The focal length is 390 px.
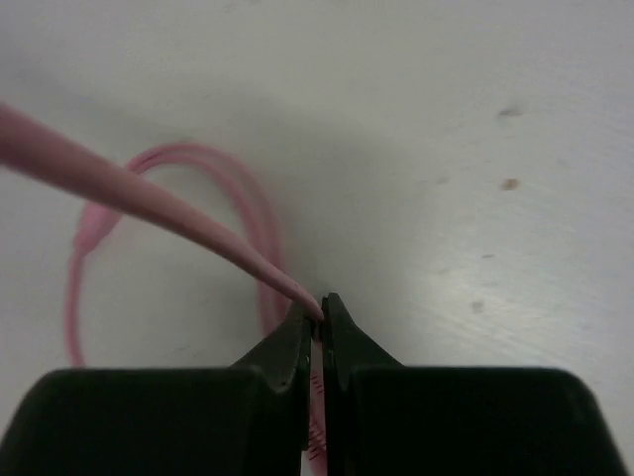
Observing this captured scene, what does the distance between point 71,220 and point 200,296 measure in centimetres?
6.6

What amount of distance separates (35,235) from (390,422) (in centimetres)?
18.8

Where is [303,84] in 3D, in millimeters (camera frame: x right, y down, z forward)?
(-5, -62, 151)

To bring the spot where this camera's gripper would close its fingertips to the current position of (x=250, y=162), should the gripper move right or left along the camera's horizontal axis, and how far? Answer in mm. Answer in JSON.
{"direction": "left", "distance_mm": 25}

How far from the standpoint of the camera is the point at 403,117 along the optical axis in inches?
5.74

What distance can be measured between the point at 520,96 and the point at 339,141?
68 mm

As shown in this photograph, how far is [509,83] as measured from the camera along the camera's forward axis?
14.0cm

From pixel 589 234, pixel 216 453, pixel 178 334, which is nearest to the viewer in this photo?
pixel 216 453

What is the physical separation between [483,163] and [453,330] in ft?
0.206

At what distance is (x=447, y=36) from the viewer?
14.3 cm

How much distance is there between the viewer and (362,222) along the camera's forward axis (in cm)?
14.8

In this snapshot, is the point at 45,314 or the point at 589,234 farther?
the point at 45,314

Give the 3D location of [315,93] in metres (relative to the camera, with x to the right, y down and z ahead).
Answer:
(-0.001, -0.058, 0.150)

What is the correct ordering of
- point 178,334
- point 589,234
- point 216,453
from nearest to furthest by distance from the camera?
point 216,453 < point 589,234 < point 178,334

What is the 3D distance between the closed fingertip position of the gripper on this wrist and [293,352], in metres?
0.060

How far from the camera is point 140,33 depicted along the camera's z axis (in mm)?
160

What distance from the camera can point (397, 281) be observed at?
14.7 cm

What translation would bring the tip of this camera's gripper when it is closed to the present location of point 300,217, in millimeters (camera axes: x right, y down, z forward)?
(-5, -33, 3)

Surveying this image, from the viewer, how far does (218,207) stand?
0.156 metres

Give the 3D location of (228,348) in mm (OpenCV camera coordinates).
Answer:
(-36, 42, 156)

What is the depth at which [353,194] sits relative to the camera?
0.488 ft

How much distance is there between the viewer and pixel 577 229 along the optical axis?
0.451ft

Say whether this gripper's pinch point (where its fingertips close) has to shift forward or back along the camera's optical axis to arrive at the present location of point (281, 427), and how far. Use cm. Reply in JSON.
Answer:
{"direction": "back", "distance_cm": 9.8}

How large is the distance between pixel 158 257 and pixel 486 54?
0.149m

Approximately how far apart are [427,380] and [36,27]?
0.214m

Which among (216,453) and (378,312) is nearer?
(216,453)

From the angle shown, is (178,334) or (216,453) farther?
(178,334)
